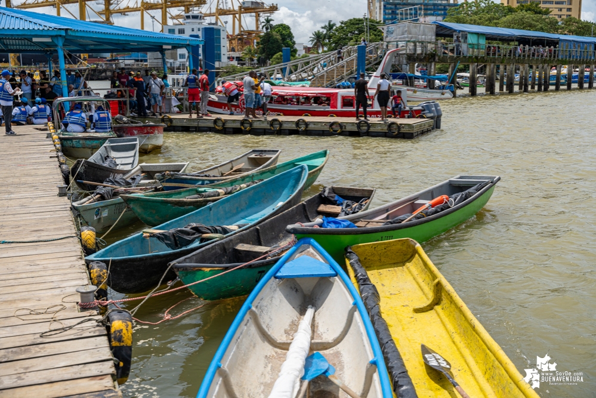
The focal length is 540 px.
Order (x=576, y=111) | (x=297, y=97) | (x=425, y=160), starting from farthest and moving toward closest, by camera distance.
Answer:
(x=576, y=111)
(x=297, y=97)
(x=425, y=160)

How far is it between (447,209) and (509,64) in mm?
43178

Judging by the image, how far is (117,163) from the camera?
44.7 feet

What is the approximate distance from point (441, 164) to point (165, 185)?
911 centimetres

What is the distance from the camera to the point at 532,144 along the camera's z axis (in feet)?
65.2

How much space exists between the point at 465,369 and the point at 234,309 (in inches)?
124

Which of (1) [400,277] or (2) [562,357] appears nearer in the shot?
(2) [562,357]

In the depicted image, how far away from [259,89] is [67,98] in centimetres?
872

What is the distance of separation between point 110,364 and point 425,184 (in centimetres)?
1089

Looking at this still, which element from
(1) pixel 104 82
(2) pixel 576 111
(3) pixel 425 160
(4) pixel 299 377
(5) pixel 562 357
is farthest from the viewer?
(1) pixel 104 82

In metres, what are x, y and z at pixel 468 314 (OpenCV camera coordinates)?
(1.70, 1.15, 5.42)

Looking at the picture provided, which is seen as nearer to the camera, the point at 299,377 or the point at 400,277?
the point at 299,377

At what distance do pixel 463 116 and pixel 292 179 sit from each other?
20718mm

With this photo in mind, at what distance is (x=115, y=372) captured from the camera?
4094 millimetres

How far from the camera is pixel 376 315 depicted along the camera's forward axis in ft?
19.0

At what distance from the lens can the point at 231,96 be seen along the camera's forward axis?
2461cm

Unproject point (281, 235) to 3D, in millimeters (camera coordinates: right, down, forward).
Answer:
(-256, 577, 8594)

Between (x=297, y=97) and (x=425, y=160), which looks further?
(x=297, y=97)

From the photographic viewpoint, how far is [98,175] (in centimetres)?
1158

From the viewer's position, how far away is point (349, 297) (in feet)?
19.0

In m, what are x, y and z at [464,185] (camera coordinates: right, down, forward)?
(3.33, -0.27, 10.83)

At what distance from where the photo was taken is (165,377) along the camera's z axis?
18.9ft

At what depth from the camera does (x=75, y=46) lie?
78.2 feet
